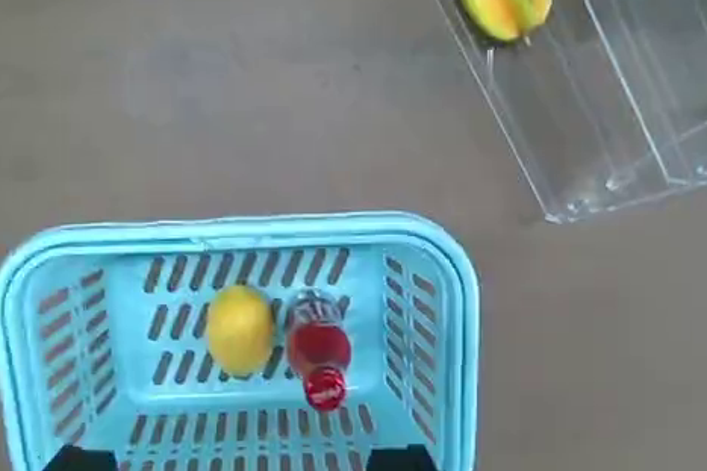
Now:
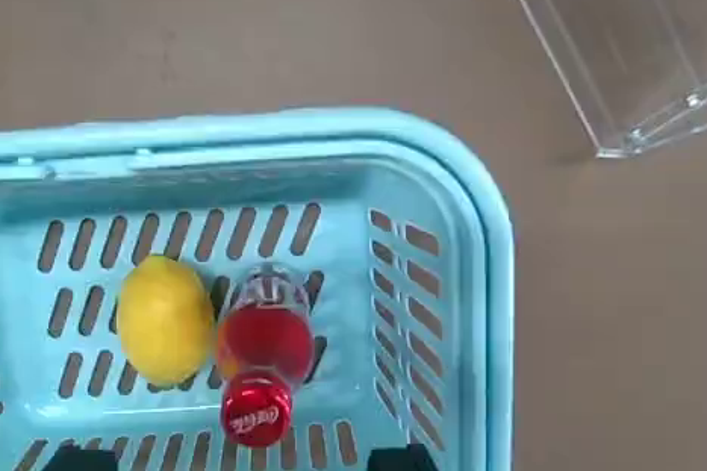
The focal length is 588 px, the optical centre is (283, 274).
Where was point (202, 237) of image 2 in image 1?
[263, 270]
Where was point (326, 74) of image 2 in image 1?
[356, 159]
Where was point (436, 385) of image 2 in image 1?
[431, 378]
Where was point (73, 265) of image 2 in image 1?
[169, 288]
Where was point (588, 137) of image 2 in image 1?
[538, 204]
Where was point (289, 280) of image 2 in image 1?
[329, 303]
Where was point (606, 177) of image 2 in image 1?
[550, 235]
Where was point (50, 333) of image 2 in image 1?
[150, 337]
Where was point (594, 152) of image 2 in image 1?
[542, 216]
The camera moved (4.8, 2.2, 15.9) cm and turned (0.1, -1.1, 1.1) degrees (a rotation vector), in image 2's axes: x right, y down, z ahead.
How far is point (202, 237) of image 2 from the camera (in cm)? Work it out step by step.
In image 1: (263, 270)
Lens distortion: small
Without the rotation = (263, 270) rotated by (-0.1, 1.1, -1.1) degrees = (274, 271)
Shift in x = 274 - 202 = 72 px
Pixels from centre = 274 - 283 = -9 px
Depth = (focal length · move right - pixels from centre · move ahead) / shift = (588 · 4.8 - (-9) · 15.9) / 72 = (2822.4 - (-143.1)) / 72 = 2965.5 / 72 = 41.2 cm
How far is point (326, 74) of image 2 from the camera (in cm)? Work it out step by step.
In image 1: (356, 159)
Lens distortion: small
Without the rotation = (356, 159) rotated by (-0.1, 1.1, -1.1) degrees = (365, 158)
Shift in y = 158 - 74 = 84 px
Pixels from centre = 158 - 274 = -116 px
Depth = (focal length · move down - pixels from centre · move ahead) / shift = (588 · 2.2 - (-116) · 15.9) / 84 = (1293.6 - (-1844.4)) / 84 = 3138 / 84 = 37.4 cm
